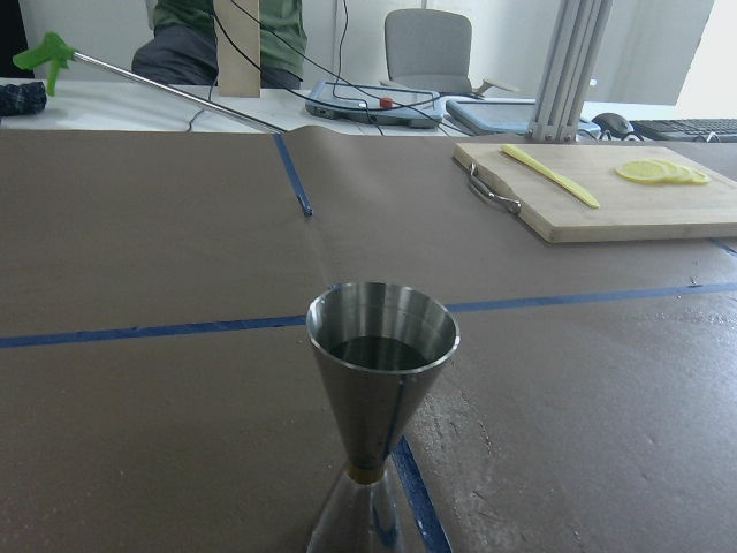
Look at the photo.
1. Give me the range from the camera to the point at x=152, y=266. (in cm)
about 39.6 centimeters
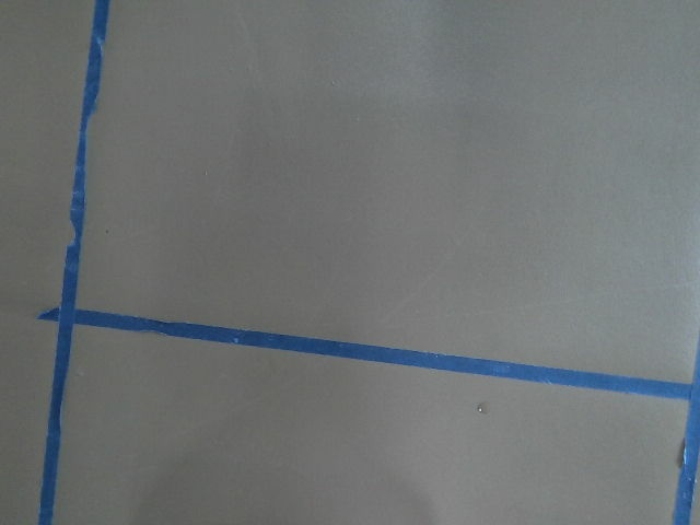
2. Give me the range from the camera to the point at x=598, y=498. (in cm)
about 31.3 centimeters
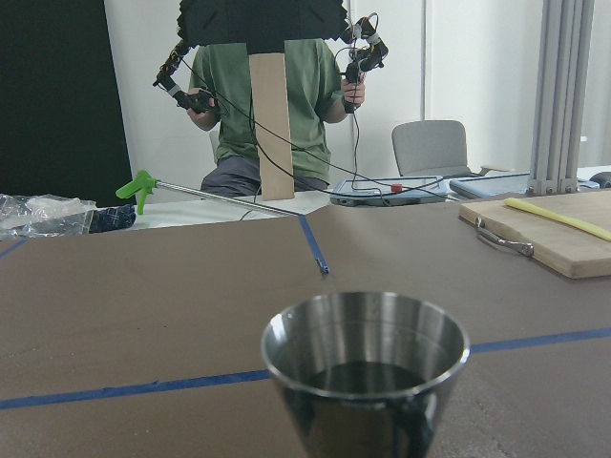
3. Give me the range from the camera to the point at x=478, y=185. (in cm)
about 114.7 centimeters
